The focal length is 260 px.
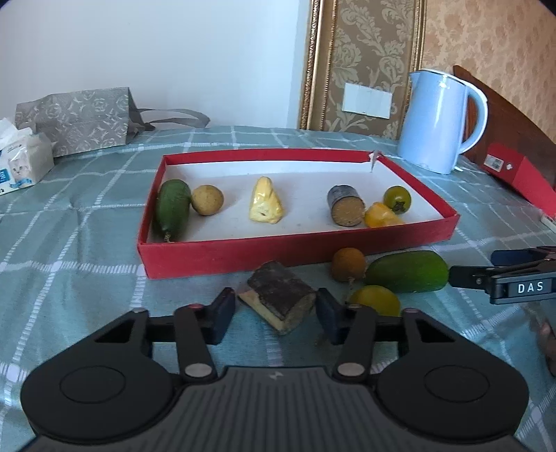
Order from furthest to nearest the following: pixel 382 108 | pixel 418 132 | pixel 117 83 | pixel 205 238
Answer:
pixel 382 108 > pixel 117 83 > pixel 418 132 > pixel 205 238

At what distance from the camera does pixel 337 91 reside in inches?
26.30

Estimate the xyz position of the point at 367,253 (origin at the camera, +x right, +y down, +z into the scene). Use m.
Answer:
(0.081, 0.019, 0.219)

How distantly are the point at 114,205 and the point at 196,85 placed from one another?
567mm

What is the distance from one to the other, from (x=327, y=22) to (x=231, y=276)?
722 millimetres

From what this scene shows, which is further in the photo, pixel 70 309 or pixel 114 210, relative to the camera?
pixel 114 210

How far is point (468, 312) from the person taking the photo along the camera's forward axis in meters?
0.171

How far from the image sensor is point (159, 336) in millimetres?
89

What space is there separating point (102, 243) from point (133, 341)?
17.7 centimetres

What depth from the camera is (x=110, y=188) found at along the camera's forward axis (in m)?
0.292

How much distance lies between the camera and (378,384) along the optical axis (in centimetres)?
5.2

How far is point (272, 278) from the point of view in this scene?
143mm

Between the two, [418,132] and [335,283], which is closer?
[335,283]

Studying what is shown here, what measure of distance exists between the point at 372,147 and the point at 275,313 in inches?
21.91

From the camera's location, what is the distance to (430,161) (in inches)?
19.56

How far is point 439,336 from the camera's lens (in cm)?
7.2

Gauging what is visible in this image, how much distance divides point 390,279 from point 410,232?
68 millimetres

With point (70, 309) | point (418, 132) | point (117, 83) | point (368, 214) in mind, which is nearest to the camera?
point (70, 309)

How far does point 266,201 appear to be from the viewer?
235mm

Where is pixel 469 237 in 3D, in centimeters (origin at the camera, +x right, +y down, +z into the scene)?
(26.0, 0.8, 27.6)

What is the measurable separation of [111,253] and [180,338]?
16.4cm

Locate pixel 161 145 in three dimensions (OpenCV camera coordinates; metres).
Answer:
(-0.216, -0.164, 0.443)

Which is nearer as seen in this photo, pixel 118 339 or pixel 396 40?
pixel 118 339
